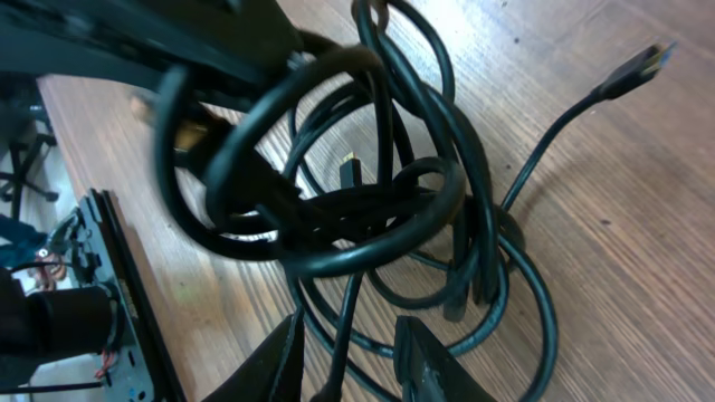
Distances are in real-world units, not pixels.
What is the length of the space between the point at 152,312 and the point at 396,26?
0.353m

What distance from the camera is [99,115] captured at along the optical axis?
0.450 m

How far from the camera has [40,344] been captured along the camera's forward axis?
0.946 feet

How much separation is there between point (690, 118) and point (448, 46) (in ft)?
0.484

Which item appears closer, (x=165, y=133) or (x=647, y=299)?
(x=165, y=133)

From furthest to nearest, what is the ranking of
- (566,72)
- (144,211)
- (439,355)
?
(144,211) → (566,72) → (439,355)

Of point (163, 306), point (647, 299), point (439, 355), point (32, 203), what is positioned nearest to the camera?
point (439, 355)

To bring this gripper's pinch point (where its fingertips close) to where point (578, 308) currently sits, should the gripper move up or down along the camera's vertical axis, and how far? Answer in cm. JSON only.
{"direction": "down", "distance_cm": 2.8}

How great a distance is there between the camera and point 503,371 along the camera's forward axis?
22.0 cm

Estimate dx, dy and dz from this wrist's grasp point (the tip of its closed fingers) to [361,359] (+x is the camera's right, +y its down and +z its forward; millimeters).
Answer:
(6, 80, 166)

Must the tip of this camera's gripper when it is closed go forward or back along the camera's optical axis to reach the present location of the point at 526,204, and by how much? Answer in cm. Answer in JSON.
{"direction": "forward", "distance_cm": 13.0}

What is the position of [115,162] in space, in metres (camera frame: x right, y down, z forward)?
(-0.281, -0.044, 0.424)

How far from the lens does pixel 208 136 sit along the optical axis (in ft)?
0.256

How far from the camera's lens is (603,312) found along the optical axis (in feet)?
0.660

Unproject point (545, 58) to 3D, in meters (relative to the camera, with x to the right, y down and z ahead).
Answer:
(0.123, -0.091, 0.230)

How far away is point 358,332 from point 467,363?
0.073 metres

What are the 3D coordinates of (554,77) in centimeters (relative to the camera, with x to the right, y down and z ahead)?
(12.6, -7.7, 22.6)

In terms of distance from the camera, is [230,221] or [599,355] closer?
[230,221]

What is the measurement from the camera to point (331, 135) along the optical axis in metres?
0.294

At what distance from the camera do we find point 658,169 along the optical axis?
0.198 metres

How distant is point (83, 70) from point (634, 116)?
255mm

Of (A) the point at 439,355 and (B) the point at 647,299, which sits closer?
(A) the point at 439,355

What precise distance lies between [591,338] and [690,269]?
0.201ft

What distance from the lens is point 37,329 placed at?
290 millimetres

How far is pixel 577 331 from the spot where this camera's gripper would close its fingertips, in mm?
174

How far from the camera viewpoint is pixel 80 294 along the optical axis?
0.329m

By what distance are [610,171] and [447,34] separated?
14.2 centimetres
